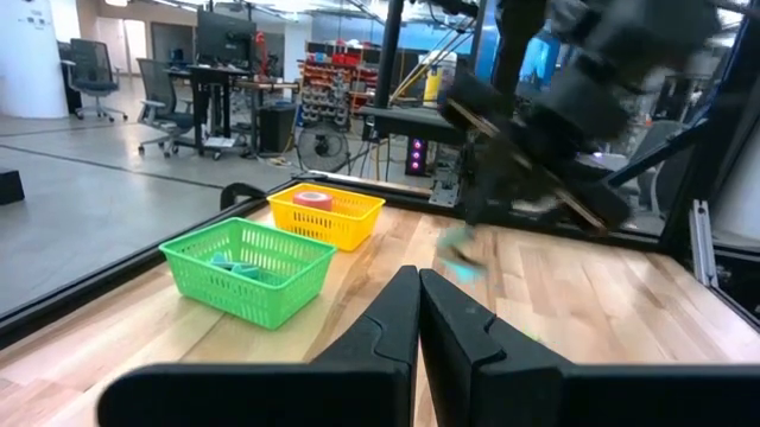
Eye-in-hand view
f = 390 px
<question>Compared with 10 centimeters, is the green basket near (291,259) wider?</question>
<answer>Yes.</answer>
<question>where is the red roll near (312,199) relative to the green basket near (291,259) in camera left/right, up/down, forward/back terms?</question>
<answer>Right by 0.1 centimeters / up by 8.7 centimeters / forward by 15.2 centimeters.</answer>
